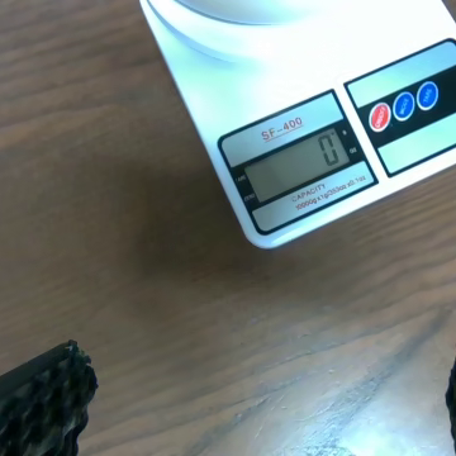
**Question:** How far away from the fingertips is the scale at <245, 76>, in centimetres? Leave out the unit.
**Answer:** 16.6

